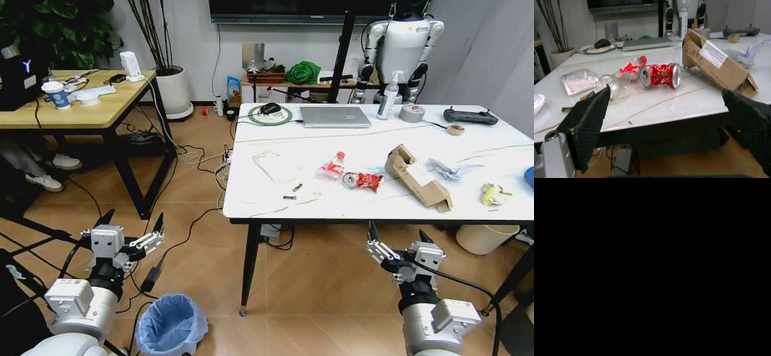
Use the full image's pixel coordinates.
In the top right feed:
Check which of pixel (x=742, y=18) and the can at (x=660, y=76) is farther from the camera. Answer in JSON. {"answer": "pixel (x=742, y=18)"}
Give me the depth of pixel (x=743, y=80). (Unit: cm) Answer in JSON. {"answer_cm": 33.1}
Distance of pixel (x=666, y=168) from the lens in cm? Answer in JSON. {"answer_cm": 110.6}
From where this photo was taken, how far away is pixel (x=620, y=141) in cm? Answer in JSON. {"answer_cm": 29.4}
